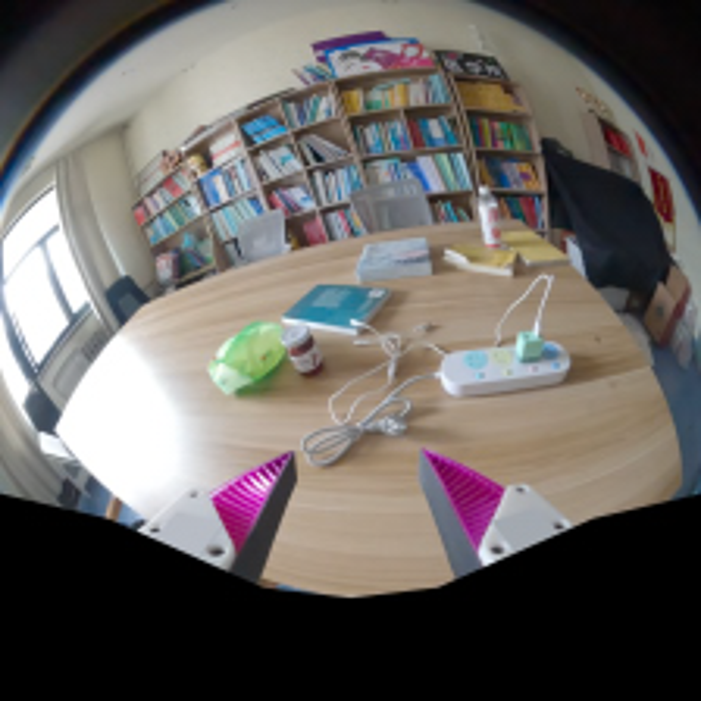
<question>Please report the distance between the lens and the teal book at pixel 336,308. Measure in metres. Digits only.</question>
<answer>0.648</answer>
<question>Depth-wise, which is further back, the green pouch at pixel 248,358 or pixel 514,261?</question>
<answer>pixel 514,261</answer>
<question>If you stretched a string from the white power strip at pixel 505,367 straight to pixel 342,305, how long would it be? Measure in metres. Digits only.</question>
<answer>0.402</answer>
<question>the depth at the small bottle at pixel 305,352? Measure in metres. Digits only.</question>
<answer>0.476</answer>
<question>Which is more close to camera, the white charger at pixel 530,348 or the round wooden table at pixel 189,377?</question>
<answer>white charger</answer>
